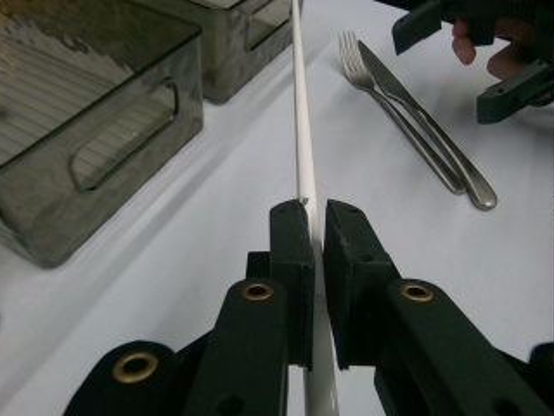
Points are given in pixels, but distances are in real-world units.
**Tell me the distance between the point at 414,231 and the point at 383,323.**
roughly 19.4 centimetres

**What is the distance between the camera and the point at 115,290?**
I'd estimate 20.2 centimetres.

**What is the distance between the camera and the point at 383,323?**
7.1 centimetres or so.

